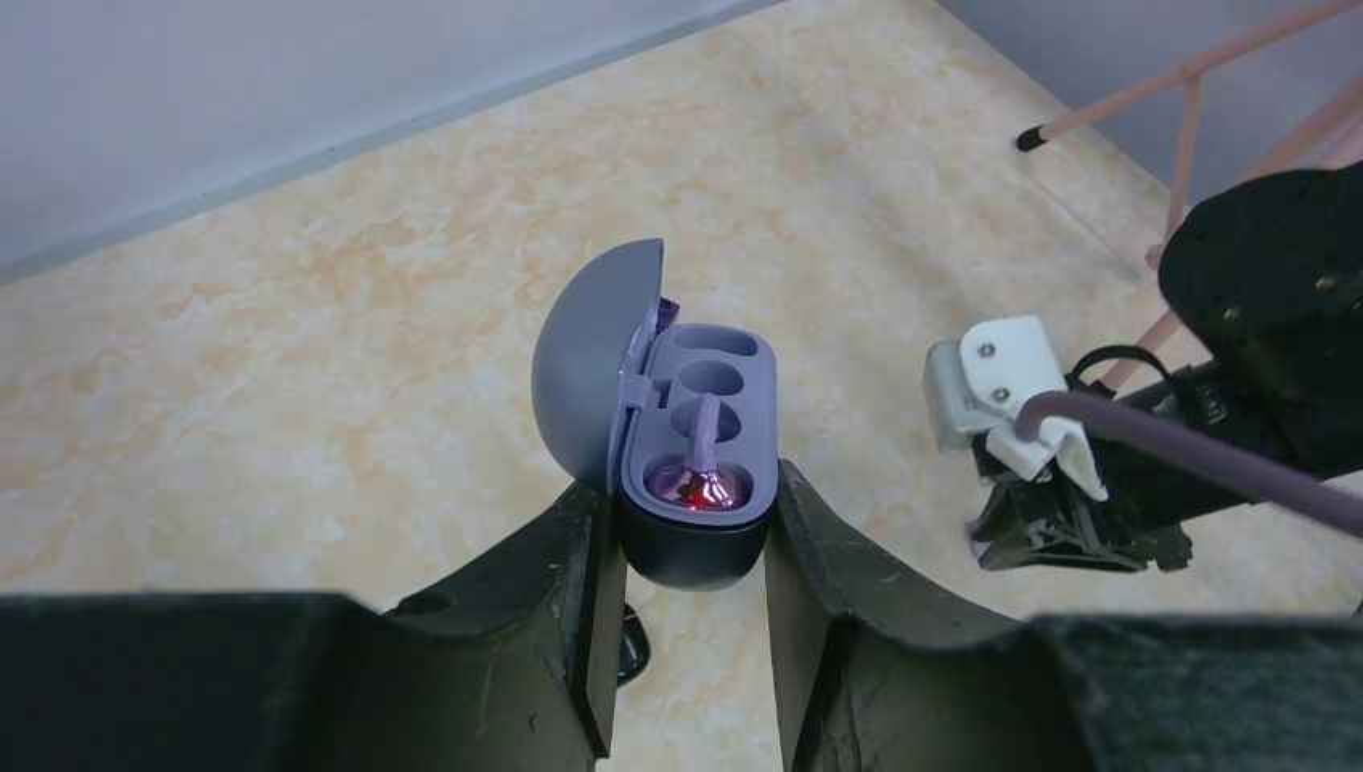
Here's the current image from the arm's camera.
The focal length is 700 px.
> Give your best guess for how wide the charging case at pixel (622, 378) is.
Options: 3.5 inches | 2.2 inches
2.2 inches
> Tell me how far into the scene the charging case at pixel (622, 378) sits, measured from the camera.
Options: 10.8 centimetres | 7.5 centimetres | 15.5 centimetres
10.8 centimetres
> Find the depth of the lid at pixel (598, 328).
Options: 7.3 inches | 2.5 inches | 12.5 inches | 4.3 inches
4.3 inches
